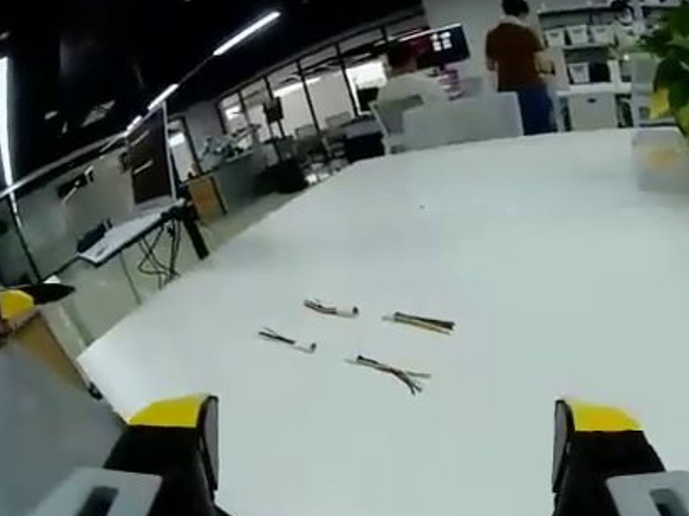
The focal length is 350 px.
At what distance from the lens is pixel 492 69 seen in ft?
7.01

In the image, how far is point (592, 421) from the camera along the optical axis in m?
0.08

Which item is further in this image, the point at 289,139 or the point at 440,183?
the point at 289,139

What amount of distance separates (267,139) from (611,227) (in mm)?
5807

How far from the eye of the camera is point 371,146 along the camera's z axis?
4.43 meters

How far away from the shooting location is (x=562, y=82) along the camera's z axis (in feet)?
7.71

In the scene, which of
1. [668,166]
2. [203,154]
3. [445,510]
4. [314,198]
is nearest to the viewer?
[445,510]

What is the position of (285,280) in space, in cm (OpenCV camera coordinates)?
(-9.3, 3.6, 55.9)

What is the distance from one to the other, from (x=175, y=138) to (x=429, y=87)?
5.14 metres

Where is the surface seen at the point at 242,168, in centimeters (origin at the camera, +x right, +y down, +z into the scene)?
(-157.3, -134.8, 514.2)

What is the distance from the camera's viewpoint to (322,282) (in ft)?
1.68

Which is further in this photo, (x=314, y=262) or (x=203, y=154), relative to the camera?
(x=203, y=154)

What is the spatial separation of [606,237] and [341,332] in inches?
13.84

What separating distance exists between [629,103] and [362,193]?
2.53 m

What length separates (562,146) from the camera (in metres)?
0.78

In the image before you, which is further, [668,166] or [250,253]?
[250,253]

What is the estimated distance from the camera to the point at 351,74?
215.83 inches

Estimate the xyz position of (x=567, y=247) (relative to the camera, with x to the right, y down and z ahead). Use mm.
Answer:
(274, -12, 377)

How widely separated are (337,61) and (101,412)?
6078 millimetres

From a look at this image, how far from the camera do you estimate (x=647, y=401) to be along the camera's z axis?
0.17 m

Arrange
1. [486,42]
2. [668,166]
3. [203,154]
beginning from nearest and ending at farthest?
1. [668,166]
2. [486,42]
3. [203,154]

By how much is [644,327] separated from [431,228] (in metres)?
0.38

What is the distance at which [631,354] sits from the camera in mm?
208
